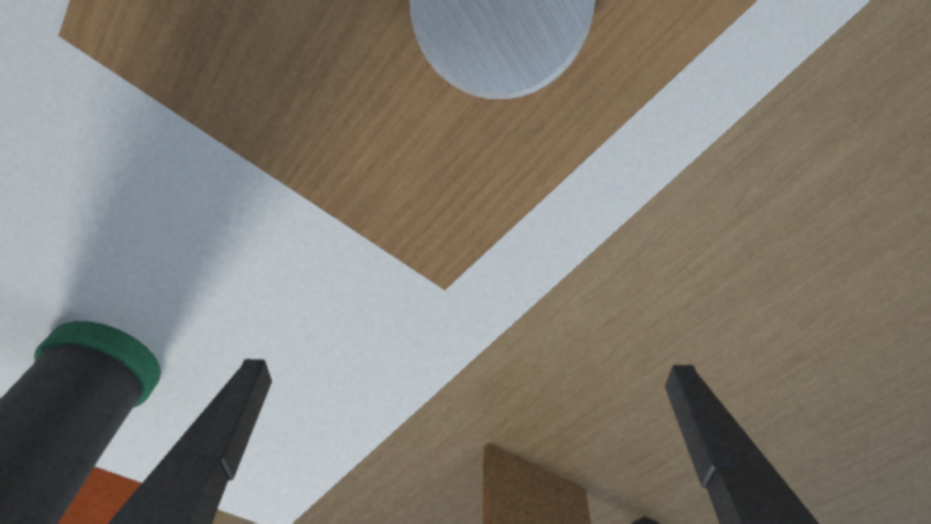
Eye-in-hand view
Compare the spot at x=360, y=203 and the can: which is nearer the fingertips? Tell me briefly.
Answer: The nearer one: the can.
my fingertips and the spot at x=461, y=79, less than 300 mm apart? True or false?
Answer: True.
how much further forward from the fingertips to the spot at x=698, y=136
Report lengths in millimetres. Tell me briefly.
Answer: Roughly 198 mm.
